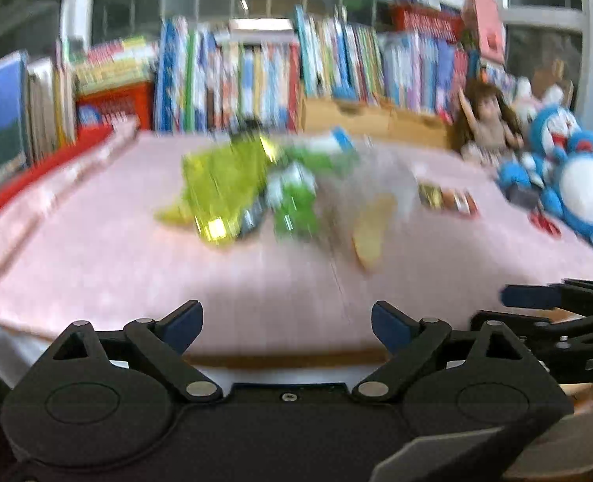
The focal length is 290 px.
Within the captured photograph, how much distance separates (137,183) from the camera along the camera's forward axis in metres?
0.39

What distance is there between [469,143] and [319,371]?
75.5cm

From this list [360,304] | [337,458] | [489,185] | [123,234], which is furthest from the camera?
[489,185]

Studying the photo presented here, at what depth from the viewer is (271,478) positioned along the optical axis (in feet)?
0.12

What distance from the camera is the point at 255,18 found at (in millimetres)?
752

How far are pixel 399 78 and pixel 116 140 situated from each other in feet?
2.33

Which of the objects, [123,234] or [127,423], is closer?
[127,423]

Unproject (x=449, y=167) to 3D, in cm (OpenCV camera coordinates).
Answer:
(34.2, -16.1, 57.9)

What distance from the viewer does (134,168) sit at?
437 mm

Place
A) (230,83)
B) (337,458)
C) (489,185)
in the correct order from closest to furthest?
(337,458) < (489,185) < (230,83)

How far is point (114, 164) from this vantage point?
1.498 ft

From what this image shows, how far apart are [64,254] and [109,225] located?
6.7 centimetres

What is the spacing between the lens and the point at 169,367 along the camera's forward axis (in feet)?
0.22

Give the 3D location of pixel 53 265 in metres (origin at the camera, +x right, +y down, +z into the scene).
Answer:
(-0.246, 0.027, 0.221)

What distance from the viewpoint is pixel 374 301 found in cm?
23.2

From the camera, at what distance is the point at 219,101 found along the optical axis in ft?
2.18

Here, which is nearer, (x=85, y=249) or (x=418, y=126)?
(x=85, y=249)

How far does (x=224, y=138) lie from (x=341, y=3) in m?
0.67

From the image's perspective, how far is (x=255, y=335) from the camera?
0.20 metres

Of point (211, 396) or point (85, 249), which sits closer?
point (211, 396)

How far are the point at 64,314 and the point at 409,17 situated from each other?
94.9cm

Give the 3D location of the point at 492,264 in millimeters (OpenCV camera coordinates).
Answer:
(226, 28, 282)

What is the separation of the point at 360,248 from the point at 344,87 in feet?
1.94
